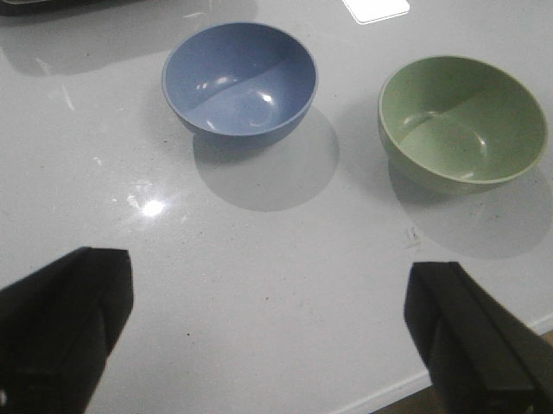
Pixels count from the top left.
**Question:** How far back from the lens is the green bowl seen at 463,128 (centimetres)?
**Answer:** 40.2 centimetres

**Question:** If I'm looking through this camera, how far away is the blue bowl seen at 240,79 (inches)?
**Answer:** 16.9 inches

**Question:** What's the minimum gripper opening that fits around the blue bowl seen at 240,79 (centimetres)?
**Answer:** 13.3 centimetres

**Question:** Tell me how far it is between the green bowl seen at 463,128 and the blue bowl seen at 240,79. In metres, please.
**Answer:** 0.221 metres

